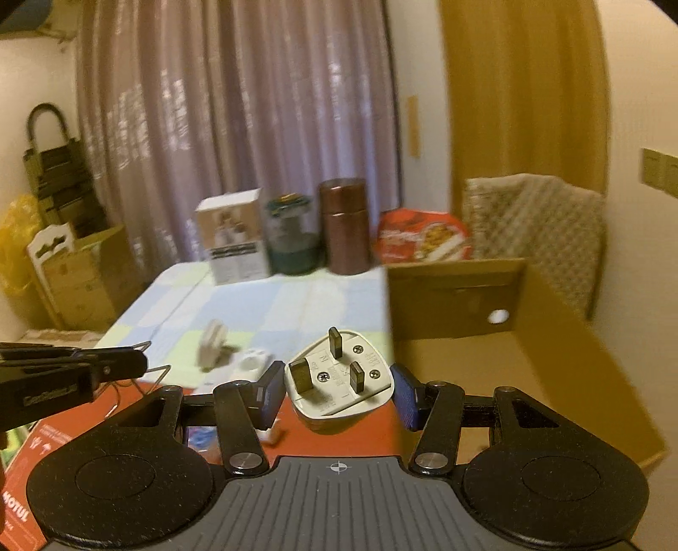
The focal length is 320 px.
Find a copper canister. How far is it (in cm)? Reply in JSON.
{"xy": [343, 225], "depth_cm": 64.1}
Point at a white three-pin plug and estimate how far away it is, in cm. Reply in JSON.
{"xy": [339, 377], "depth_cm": 12.8}
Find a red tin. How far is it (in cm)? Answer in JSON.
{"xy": [423, 237], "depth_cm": 63.1}
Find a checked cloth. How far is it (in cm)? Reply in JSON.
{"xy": [254, 305], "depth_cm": 61.4}
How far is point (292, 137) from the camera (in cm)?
138.5
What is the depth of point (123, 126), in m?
1.326
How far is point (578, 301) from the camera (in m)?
0.698
